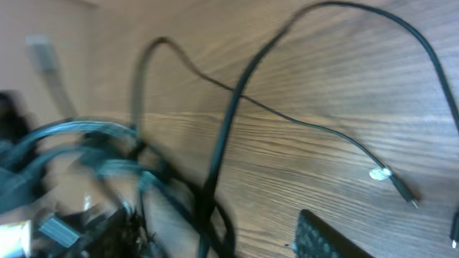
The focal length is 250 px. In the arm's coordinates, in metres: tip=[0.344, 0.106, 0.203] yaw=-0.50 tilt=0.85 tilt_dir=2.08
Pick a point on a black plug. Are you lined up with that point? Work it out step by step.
Black plug: pixel (403, 189)
Going straight down, the gripper lands at: (372, 162)
Offset right in the image: about 0.026 m
Offset up in the image: about -0.022 m
Image right, in the arm's axes = (cos(yaw), sin(yaw)) = (cos(-0.50), sin(-0.50)) = (0.878, -0.479)
Image up, in the arm's axes = (-sin(yaw), cos(yaw)) = (0.479, 0.878)
Move = offset right * image right + offset up * image up = 0.026 * (0.878, -0.479) + (-0.022) * (0.479, 0.878) = (0.012, -0.032) m
Target = tip + move = (0.344, 0.106) + (0.012, -0.032) = (0.356, 0.074) m
Distance to move = sqrt(0.012^2 + (-0.032)^2) = 0.034 m
Lined up (within 0.02 m)? 0.034 >= 0.02, so no
